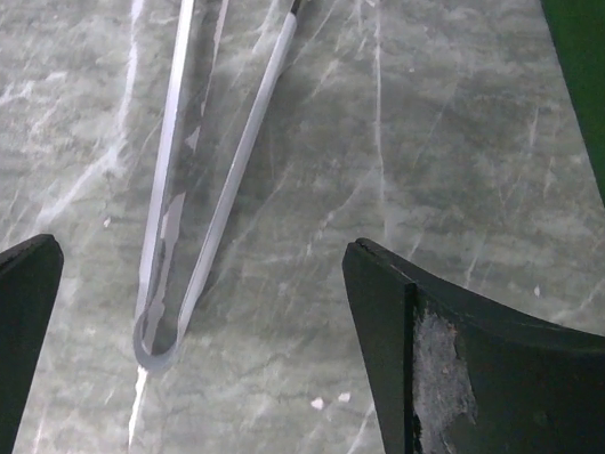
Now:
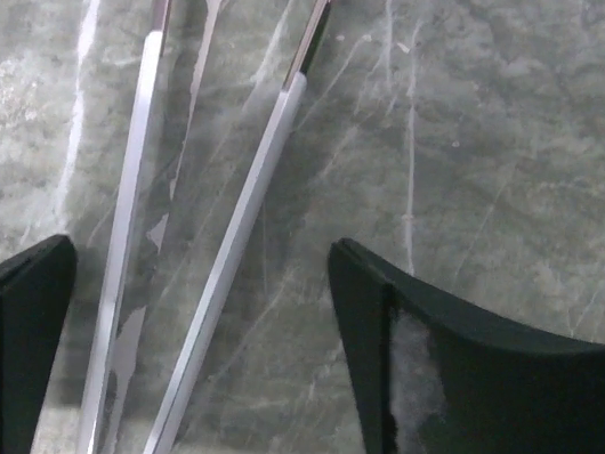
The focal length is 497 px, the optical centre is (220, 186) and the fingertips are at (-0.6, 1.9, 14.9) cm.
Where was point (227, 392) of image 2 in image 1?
[246, 251]
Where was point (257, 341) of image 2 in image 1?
[267, 214]
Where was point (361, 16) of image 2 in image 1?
out of view
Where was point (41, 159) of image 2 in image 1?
[107, 91]
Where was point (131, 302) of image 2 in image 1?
[175, 190]
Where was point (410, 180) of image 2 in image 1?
[378, 97]
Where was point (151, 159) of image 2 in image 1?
[187, 86]
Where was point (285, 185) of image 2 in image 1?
[285, 103]
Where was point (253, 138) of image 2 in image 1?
[261, 71]
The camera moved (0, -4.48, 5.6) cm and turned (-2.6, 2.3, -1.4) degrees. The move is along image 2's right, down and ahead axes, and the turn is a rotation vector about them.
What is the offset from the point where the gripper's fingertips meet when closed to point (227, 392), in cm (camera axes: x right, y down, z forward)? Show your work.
Match in image 1: (246, 251)
Lens distortion: small
Corrected for the turn = (246, 251) rotated by (2.6, -2.3, 1.4) degrees = (225, 228)
Disparity in y = 228 - 392 = -164 px
Pixels from centre = 228 - 186 = 42 px
Depth = (focal length * move down - pixels from centre * move ahead) / disparity = (497 * (-4.48) - 42 * 5.6) / (-164) = (-2226.56 - 235.2) / (-164) = -2461.76 / (-164) = 15.0 cm
Right of the camera = (x - centre x) * depth / focal length = (227 - 220) * 15.0 / 497 = 0.2 cm
Down from the camera = (y - centre y) * depth / focal length = (392 - 186) * 15.0 / 497 = 6.2 cm
Offset = (right, down, depth) - fingertips = (0.2, 6.2, 15.0) - (-0.6, 1.9, 14.9) = (0.8, 4.3, 0.1) cm
Is that point where the fingertips would close? no
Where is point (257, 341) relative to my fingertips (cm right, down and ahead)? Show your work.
Match in image 1: (267, 214)
Lens distortion: small
Corrected for the turn = (267, 214) rotated by (2.6, -2.3, 1.4) degrees = (246, 192)
Disparity in y = 192 - 341 = -149 px
Pixels from centre = 192 - 186 = 6 px
Depth = (focal length * move down - pixels from centre * move ahead) / disparity = (497 * (-4.48) - 6 * 5.6) / (-149) = (-2226.56 - 33.6) / (-149) = -2260.16 / (-149) = 15.2 cm
Right of the camera = (x - centre x) * depth / focal length = (257 - 220) * 15.2 / 497 = 1.1 cm
Down from the camera = (y - centre y) * depth / focal length = (341 - 186) * 15.2 / 497 = 4.7 cm
Offset = (right, down, depth) - fingertips = (1.1, 4.7, 15.2) - (-0.6, 1.9, 14.9) = (1.7, 2.8, 0.3) cm
Is that point where the fingertips would close? no
